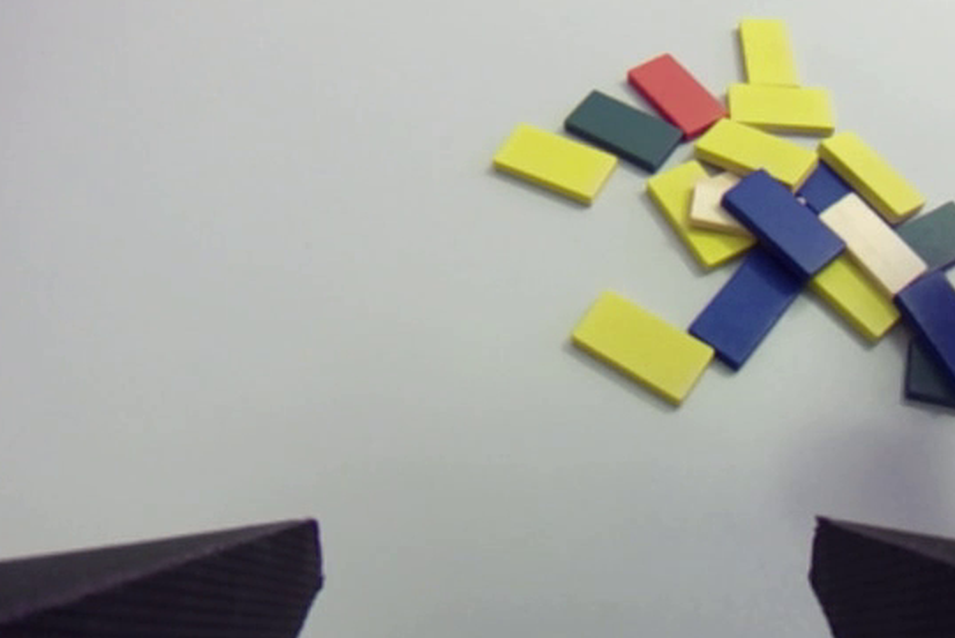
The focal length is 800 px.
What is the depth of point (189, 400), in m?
0.26
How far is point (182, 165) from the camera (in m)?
0.31
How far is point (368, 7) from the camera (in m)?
0.35
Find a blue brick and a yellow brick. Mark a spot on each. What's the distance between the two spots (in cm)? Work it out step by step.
Blue brick: at (779, 220), depth ≈ 26.3 cm
Yellow brick: at (622, 334), depth ≈ 25.8 cm
Offset in the image plane ≈ 6.6 cm
Depth offset = 26.3 - 25.8 = 0.5 cm
Distance = √(offset in the image plane² + depth offset²) = √(6.6² + 0.5²) = 6.6 cm
